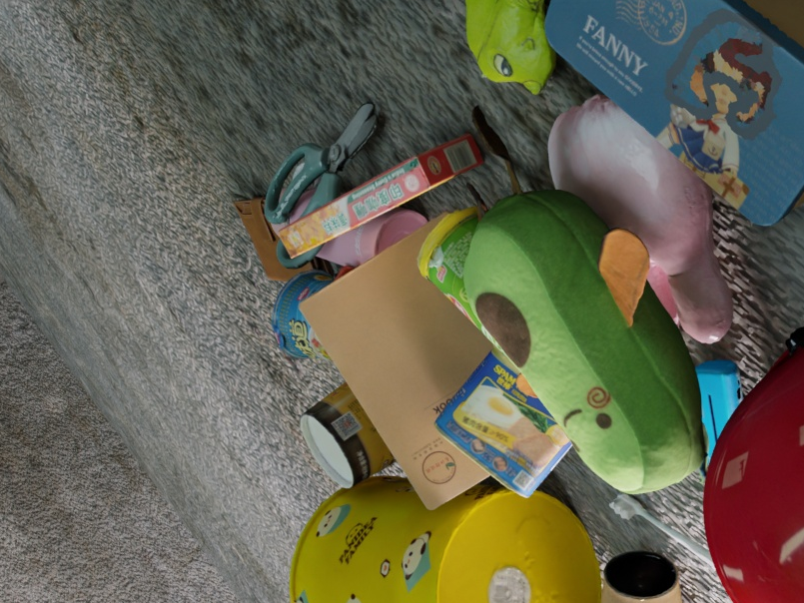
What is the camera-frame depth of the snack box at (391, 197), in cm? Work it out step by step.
Edges: (282, 243), (477, 144)
Real size parallel to the image plane ≈ 16.9 cm
Apparent size = √((477 − 282)² + (243 − 144)²) = 219 px
Focal length ≈ 920 px
Distance = focal length × real size ÷ apparent size = 920 × 16.9 ÷ 219 = 71.0 cm
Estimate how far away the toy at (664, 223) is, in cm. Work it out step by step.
Edges: (558, 117), (733, 313)
Real size parallel to the image plane ≈ 15.8 cm
Apparent size = √((733 − 558)² + (313 − 117)²) = 263 px
Distance = focal length × real size ÷ apparent size = 920 × 15.8 ÷ 263 = 55.3 cm
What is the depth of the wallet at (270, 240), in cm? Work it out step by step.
Edges: (235, 200), (295, 275)
Real size parallel to the image plane ≈ 10.7 cm
Apparent size = √((295 − 235)² + (275 − 200)²) = 96 px
Distance = focal length × real size ÷ apparent size = 920 × 10.7 ÷ 96 = 102.5 cm
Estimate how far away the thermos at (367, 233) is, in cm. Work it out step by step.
Edges: (295, 203), (416, 229)
Real size parallel to the image plane ≈ 11.5 cm
Apparent size = √((416 − 295)² + (229 − 203)²) = 124 px
Distance = focal length × real size ÷ apparent size = 920 × 11.5 ÷ 124 = 85.3 cm
